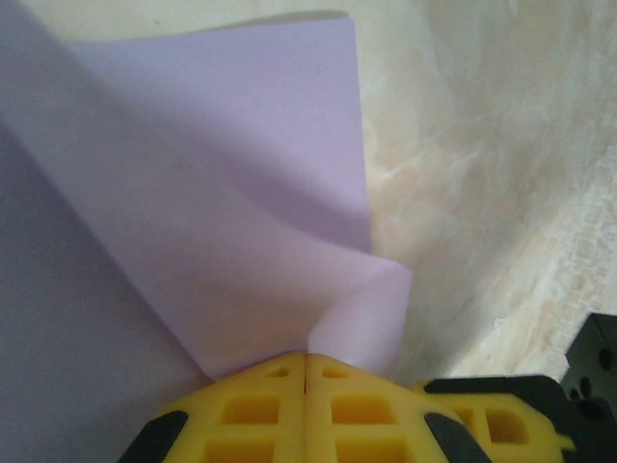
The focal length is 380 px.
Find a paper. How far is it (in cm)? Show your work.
Pixel: (208, 161)
Opposite edges: (205, 33), (205, 371)
Size in the image = 371 - 33 = 338 px
Real size ~ 6.6 cm
Depth = focal length * real size / size in the image = 380 * 6.6 / 338 = 7.4 cm
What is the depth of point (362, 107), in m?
0.094
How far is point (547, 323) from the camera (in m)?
0.266
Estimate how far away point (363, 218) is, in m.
0.105
